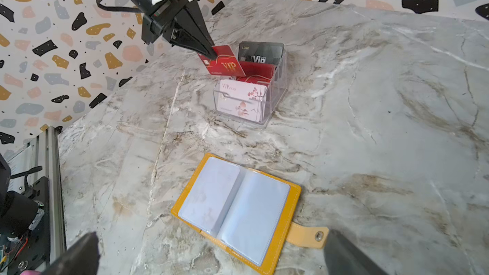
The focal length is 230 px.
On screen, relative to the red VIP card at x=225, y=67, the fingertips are lower.
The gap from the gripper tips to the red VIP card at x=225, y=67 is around 11.7 inches.
